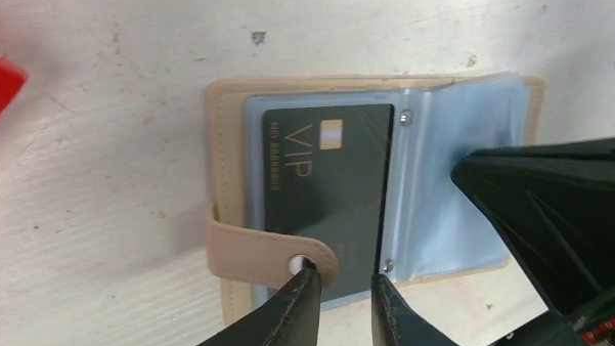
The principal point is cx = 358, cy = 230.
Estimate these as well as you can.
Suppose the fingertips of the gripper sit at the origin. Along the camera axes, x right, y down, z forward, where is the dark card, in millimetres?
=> (-7, -50, 17)
